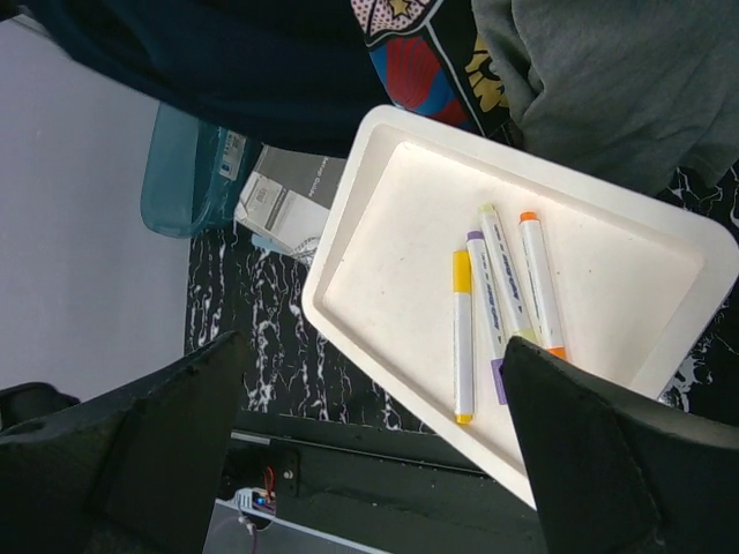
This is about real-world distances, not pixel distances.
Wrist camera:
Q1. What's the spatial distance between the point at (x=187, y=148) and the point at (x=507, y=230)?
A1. 89.0 centimetres

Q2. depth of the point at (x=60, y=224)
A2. 82.2 centimetres

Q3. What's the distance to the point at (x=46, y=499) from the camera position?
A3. 6.0 centimetres

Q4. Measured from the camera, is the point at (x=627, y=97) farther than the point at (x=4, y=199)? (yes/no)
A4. no

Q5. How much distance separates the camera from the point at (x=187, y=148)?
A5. 100.0 centimetres

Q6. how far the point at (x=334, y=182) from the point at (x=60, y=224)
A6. 52.3 centimetres

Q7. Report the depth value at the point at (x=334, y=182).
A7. 73.3 centimetres

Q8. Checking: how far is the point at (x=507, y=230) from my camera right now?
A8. 31.7 centimetres

